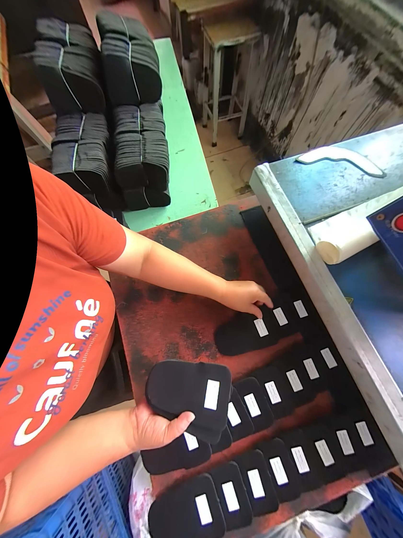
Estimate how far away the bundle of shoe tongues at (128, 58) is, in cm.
51.8
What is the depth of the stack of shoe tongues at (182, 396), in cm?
30.7
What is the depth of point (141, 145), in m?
0.491
